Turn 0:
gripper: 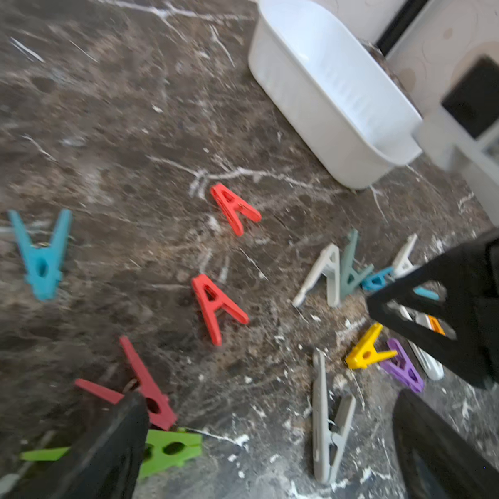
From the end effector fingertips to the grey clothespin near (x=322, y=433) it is five inches.
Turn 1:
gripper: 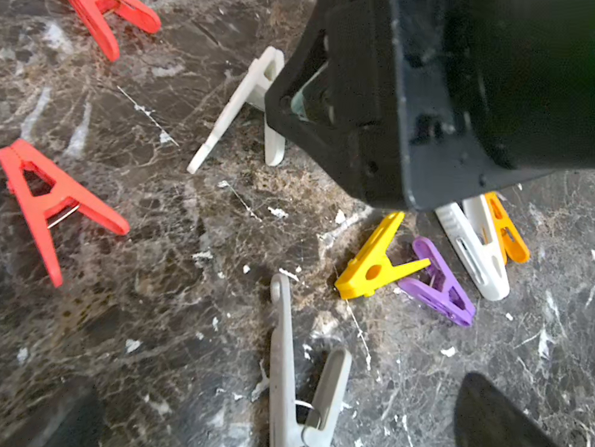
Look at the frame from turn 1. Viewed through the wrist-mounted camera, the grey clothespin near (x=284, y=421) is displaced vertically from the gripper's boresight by two inches down.
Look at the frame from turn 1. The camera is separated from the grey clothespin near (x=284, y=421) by six inches.
